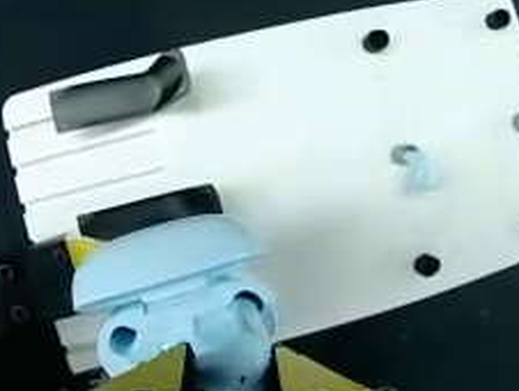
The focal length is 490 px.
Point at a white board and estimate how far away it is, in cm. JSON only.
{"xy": [292, 118], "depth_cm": 24.1}
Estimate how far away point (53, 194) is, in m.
0.240
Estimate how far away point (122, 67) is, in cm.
24.7
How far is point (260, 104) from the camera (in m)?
0.241
